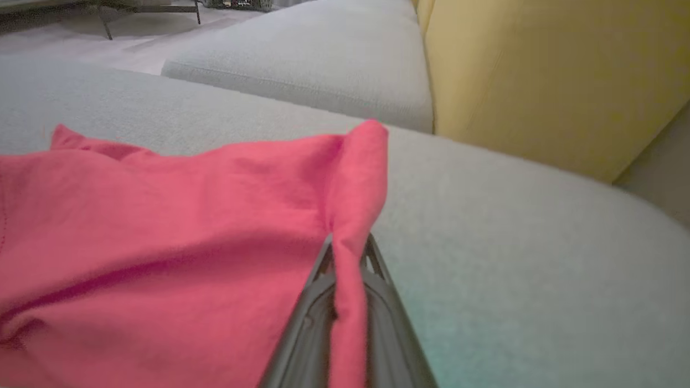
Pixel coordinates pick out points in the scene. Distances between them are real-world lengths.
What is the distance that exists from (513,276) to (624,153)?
0.43 metres

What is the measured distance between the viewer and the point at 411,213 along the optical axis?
204 mm

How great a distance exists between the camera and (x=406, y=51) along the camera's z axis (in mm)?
744

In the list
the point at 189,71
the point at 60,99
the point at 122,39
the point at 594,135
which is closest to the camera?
the point at 60,99

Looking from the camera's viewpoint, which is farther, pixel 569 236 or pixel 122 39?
pixel 122 39

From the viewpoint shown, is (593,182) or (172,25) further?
(172,25)

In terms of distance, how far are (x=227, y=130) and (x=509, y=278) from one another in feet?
0.85

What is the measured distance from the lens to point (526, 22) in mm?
361

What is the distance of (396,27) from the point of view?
37.89 inches

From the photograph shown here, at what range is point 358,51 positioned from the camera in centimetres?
63.9

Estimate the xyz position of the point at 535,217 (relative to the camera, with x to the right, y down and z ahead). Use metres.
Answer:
(0.162, 0.020, 0.229)

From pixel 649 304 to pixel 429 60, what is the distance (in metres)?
0.86

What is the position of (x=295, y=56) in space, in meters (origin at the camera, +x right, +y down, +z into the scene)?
(-0.097, -0.269, 0.559)

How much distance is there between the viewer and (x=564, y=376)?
0.13 m

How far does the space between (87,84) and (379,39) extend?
65.7cm

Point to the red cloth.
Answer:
(158, 229)

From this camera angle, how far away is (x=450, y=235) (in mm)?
192

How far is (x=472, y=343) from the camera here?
134mm
